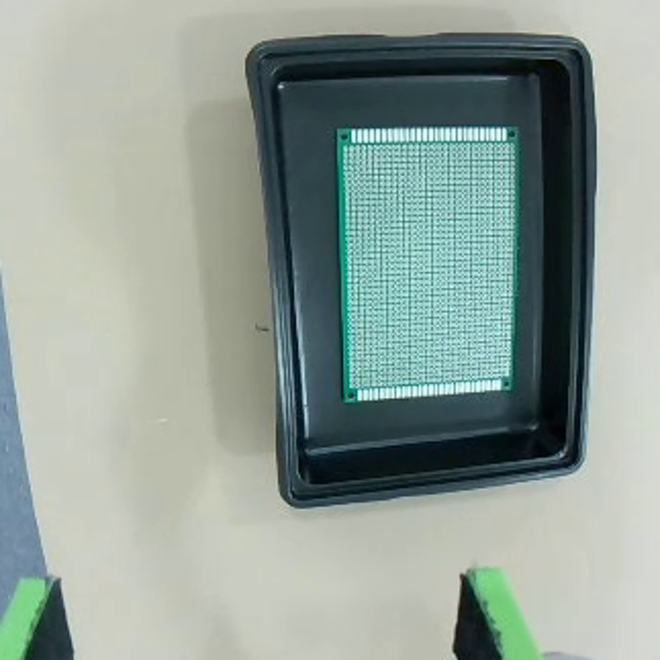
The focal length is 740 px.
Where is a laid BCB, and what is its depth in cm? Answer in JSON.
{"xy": [432, 266], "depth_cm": 31.2}
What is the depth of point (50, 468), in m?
0.337
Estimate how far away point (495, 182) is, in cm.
30.1
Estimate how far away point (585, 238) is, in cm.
28.2
